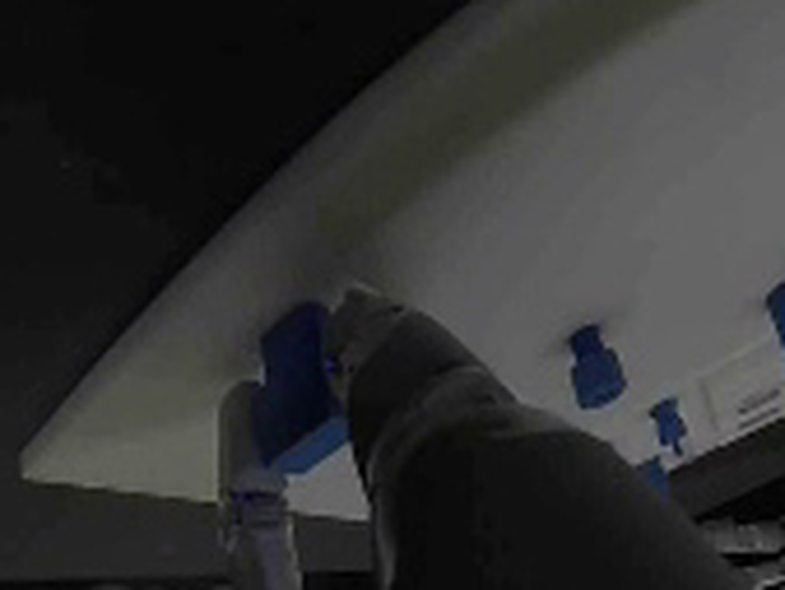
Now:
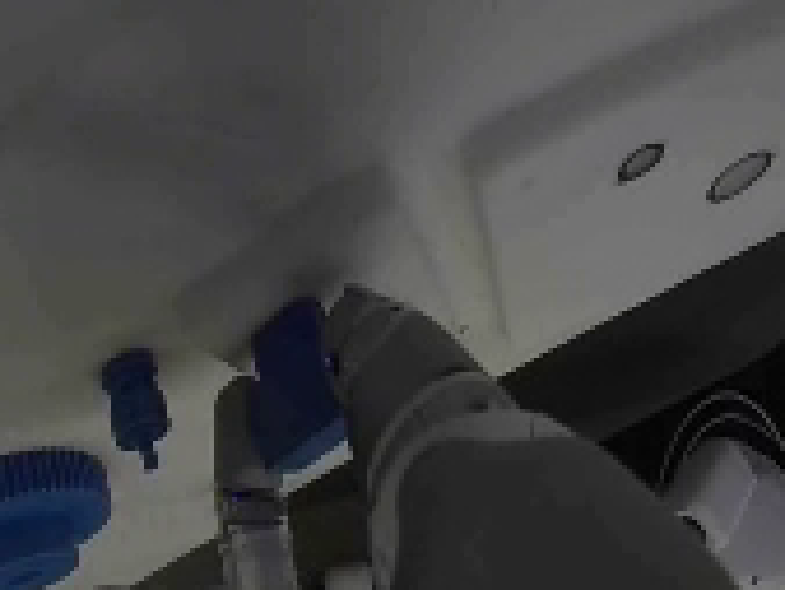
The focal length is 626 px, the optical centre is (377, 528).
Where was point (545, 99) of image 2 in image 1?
out of view
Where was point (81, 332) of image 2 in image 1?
[664, 390]
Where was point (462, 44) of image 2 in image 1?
out of view
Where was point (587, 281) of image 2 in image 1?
out of view
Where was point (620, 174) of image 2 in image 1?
out of view
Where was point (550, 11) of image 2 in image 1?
out of view
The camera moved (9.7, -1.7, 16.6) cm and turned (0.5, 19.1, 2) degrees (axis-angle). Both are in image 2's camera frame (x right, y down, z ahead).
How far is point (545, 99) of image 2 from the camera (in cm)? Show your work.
In image 1: out of view, so can't triangulate
Depth by eye ≈ 11.2 cm
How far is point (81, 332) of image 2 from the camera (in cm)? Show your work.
In image 1: (664, 390)
Lens distortion: too large to triangulate
Depth by eye ≈ 12.0 cm
